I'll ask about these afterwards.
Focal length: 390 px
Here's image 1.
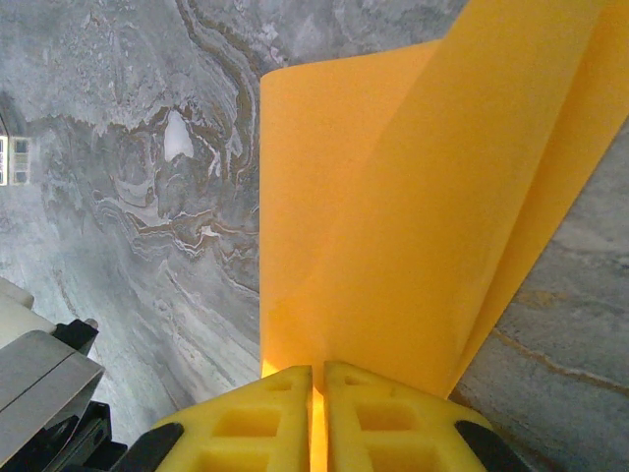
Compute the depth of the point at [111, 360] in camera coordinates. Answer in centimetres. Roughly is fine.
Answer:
roughly 22 centimeters
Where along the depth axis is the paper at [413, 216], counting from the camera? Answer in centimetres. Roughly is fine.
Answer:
roughly 7 centimeters
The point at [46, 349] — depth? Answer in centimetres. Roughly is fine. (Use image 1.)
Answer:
roughly 10 centimeters
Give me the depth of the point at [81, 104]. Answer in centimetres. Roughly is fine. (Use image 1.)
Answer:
roughly 21 centimeters
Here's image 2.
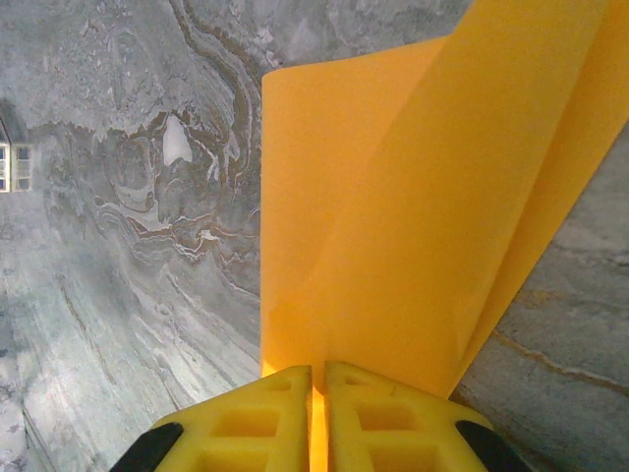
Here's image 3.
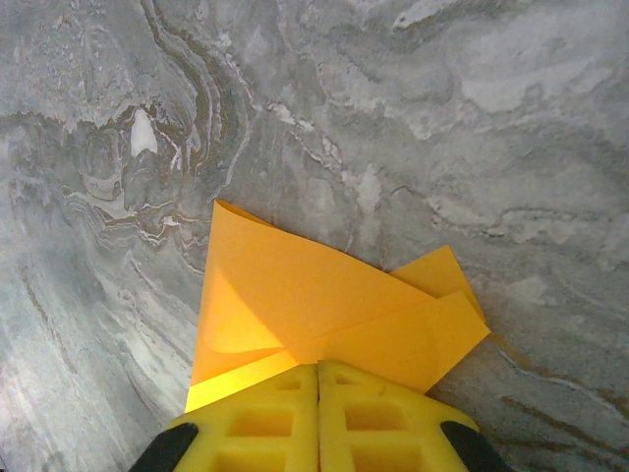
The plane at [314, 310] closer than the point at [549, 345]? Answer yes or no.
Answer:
no
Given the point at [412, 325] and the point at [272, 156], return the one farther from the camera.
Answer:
the point at [272, 156]
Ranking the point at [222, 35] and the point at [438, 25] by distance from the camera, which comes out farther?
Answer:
the point at [222, 35]
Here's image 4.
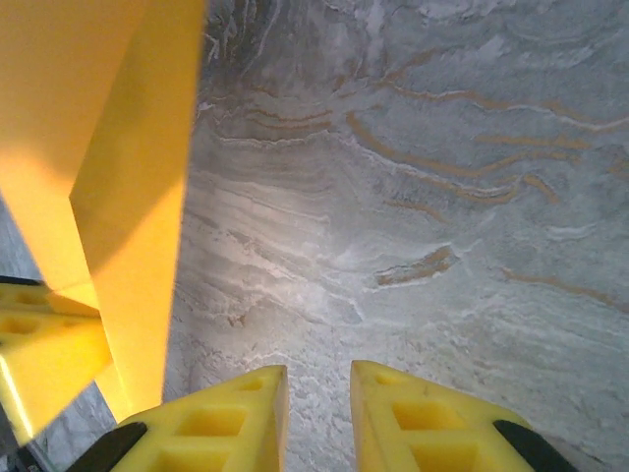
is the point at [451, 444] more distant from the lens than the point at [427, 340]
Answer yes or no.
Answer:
no
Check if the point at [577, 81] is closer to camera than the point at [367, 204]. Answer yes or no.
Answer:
yes
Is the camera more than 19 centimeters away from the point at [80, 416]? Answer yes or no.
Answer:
yes
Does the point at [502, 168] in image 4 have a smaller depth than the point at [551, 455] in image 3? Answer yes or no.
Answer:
no
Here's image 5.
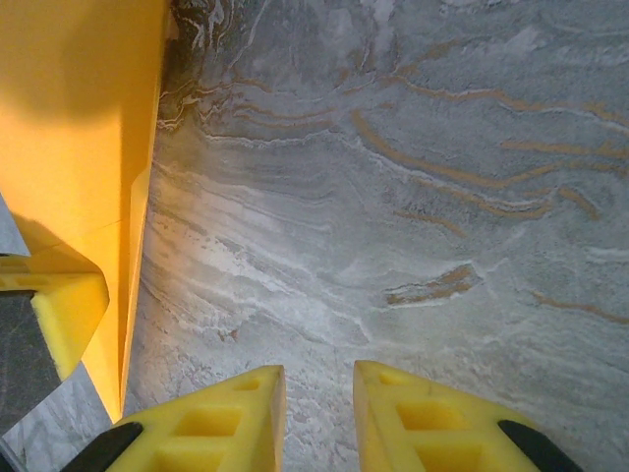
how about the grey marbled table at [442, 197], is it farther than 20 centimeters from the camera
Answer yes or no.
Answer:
no
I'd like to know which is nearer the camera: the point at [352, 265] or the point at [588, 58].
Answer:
the point at [588, 58]
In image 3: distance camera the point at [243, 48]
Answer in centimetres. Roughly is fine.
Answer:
roughly 11 centimeters
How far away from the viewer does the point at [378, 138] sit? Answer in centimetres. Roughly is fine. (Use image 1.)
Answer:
roughly 8 centimeters
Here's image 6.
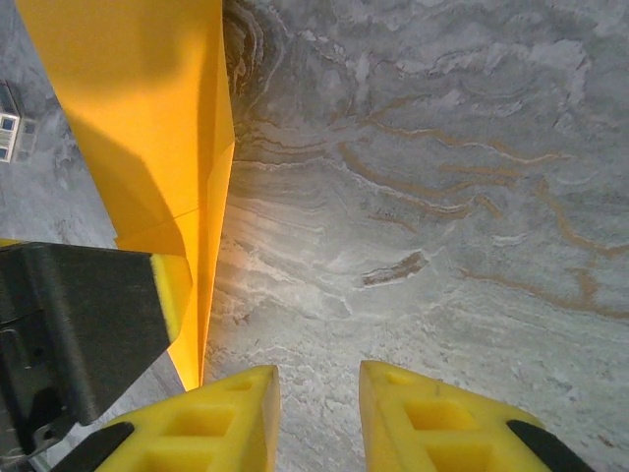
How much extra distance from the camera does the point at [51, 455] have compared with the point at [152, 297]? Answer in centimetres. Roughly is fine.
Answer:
roughly 18 centimeters
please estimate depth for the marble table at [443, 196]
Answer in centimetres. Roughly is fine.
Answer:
roughly 12 centimeters
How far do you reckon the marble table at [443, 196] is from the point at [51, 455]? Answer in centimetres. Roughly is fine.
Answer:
roughly 38 centimeters
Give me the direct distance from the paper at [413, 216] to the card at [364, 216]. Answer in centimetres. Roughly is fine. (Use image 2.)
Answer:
roughly 1 centimeter
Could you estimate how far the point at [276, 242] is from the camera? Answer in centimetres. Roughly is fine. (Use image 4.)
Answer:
roughly 14 centimeters
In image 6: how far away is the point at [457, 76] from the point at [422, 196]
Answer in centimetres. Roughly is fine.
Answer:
roughly 4 centimeters
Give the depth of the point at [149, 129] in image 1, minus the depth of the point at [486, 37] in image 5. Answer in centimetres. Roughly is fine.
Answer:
7 centimeters
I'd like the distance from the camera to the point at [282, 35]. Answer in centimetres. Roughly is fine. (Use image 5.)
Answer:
roughly 12 centimeters
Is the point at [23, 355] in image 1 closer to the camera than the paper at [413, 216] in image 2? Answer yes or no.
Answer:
no
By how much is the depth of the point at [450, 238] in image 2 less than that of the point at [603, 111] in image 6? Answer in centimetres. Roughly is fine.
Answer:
2 centimeters
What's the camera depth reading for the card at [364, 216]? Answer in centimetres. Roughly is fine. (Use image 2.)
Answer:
roughly 8 centimeters
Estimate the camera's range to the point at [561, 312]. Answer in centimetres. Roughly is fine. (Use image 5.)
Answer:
roughly 8 centimeters
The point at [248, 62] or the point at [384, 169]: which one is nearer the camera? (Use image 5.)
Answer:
the point at [384, 169]
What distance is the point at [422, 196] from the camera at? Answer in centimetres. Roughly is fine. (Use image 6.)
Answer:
roughly 12 centimeters
